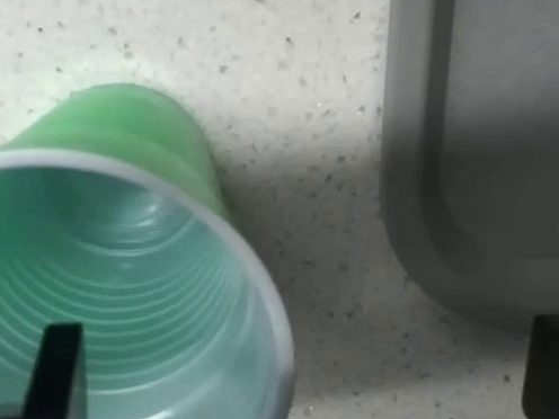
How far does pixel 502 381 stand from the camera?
307 mm

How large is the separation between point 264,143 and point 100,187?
56mm

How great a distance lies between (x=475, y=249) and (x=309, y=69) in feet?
0.267

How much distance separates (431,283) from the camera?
0.270m

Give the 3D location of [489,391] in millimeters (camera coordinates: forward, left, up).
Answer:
(308, -75, -66)

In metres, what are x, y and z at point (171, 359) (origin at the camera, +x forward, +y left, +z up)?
(0.208, 0.028, -0.039)

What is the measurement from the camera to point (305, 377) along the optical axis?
0.302m

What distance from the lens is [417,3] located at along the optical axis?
235 millimetres

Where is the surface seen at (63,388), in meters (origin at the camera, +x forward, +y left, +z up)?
(0.126, 0.034, -0.028)

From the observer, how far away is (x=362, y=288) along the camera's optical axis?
28.9cm

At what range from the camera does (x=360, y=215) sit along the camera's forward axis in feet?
0.912

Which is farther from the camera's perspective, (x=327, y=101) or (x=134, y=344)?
(x=327, y=101)

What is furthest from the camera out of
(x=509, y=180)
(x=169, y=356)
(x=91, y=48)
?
(x=509, y=180)

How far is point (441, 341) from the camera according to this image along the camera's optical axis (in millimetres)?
300

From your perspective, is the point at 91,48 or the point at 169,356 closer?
the point at 169,356

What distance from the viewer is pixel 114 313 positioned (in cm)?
22.3

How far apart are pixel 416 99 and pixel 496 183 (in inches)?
1.89

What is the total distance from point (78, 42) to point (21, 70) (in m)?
0.020

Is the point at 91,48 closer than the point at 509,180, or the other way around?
the point at 91,48

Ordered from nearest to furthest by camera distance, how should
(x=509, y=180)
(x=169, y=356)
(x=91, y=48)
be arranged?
(x=169, y=356)
(x=91, y=48)
(x=509, y=180)

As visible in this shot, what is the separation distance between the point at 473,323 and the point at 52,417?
8.18 inches

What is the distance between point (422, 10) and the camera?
23.6 cm

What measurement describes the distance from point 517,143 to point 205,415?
0.453ft
